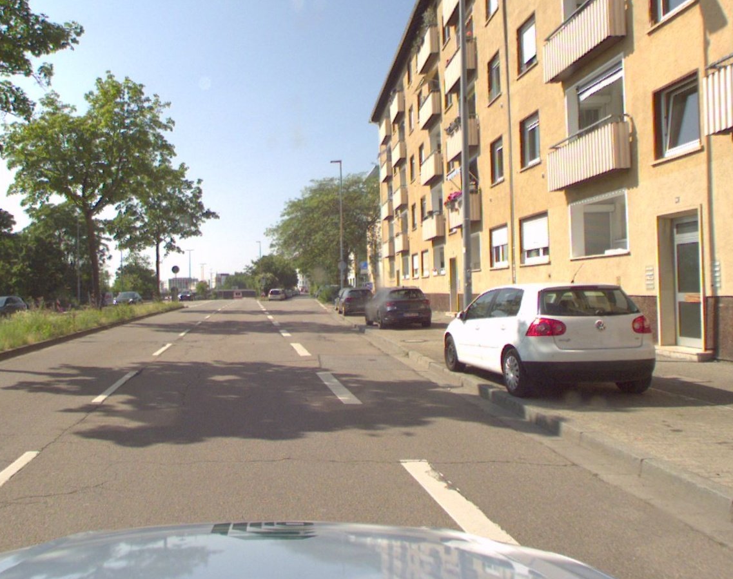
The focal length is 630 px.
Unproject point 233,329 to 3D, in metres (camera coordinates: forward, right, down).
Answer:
(23.12, -5.17, 1.48)

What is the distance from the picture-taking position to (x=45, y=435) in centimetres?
597

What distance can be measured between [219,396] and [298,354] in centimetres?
566

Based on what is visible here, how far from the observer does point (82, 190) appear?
28.2 metres

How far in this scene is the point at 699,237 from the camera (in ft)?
40.1

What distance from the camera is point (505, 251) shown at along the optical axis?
22.1 m

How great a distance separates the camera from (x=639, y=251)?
14.1 m

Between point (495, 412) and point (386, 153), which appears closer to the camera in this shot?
point (495, 412)

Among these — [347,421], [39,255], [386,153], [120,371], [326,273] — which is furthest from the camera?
[326,273]

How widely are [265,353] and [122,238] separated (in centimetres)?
3069

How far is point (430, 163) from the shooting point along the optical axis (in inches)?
1177

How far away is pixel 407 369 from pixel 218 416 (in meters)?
5.49

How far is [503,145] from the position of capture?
2180 cm

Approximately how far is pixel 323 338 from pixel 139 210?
88.5ft

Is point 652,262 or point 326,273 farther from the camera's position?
point 326,273

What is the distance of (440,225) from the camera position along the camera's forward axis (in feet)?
96.6

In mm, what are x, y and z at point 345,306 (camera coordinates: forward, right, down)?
(32344, -1364, 871)

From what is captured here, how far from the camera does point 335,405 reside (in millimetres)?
8229

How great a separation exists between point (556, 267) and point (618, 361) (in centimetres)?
978

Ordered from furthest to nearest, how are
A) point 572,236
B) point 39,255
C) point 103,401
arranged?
1. point 39,255
2. point 572,236
3. point 103,401

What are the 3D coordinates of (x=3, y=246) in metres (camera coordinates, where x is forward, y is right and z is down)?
(47.84, -30.57, -3.54)

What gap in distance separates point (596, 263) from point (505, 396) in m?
8.08
